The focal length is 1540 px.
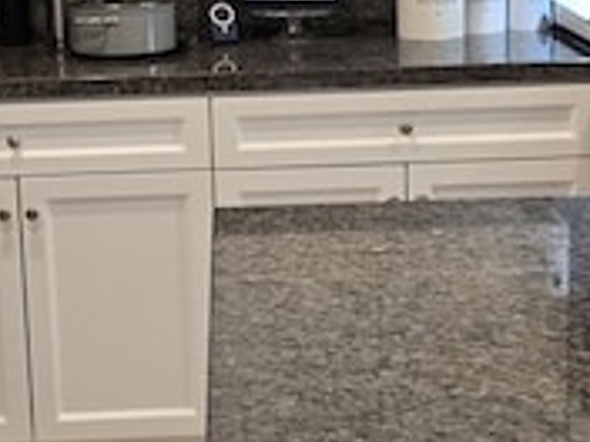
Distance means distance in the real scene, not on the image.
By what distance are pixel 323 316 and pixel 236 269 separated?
192 millimetres

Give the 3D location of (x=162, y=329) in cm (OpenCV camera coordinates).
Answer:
(-27, 22, 312)

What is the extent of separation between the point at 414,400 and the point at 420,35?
2184 millimetres

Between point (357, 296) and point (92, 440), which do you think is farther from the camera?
point (92, 440)

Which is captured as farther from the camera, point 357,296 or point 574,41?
point 574,41

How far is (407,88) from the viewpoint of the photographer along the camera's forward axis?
3.01 meters

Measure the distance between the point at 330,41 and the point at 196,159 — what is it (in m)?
0.52

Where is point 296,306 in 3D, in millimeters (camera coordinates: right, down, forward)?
(1, 79, 1435)

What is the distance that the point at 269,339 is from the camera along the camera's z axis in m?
1.34

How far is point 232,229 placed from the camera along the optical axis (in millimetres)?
1739

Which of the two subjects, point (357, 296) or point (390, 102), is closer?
point (357, 296)

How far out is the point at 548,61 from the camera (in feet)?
9.83

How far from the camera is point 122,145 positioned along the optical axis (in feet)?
9.89

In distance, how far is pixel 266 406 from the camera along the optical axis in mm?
1191

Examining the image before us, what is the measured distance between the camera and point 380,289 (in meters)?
1.48

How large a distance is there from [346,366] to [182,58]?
6.44 feet

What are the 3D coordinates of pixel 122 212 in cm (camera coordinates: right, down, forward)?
(-34, -2, 305)

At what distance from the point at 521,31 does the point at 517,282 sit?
1973mm

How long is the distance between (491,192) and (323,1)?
0.61m

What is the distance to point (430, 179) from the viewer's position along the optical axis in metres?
3.06

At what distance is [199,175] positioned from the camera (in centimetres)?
303
